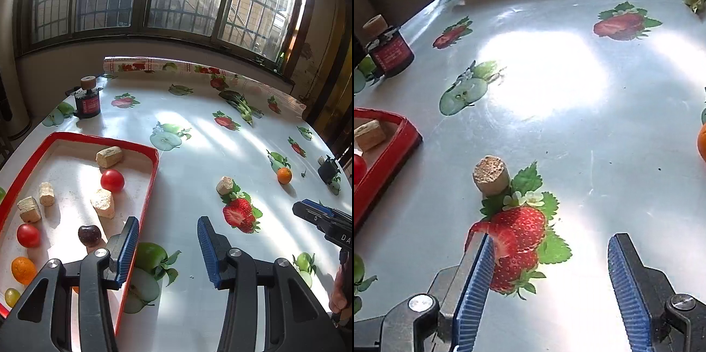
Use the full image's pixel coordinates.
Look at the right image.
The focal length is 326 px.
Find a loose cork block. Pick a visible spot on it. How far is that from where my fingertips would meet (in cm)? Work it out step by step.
Where the fingertips would meet: at (551, 247), depth ≈ 12.9 cm
Loose cork block: at (491, 174), depth ≈ 22.6 cm
Forward = object depth - fingertip depth = 22.6 - 12.9 = 9.7 cm
Right of the fingertips ≈ -4.1 cm
Down from the fingertips ≈ -2.5 cm
Straight-line distance = √(forward² + right² + down²) = √(9.7² + (-4.1)² + (-2.5)²) = 10.8 cm
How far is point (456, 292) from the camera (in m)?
0.08
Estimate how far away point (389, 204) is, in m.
0.27
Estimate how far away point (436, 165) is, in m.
0.28
